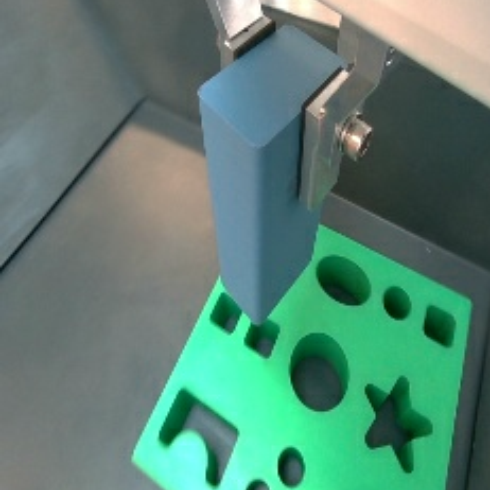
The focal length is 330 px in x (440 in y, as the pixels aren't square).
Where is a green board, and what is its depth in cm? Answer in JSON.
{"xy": [351, 385], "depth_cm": 28.5}
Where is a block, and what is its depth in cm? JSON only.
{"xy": [251, 111], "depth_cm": 11.4}
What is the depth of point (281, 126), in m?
0.111
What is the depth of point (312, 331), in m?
0.308
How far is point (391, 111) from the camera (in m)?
0.354
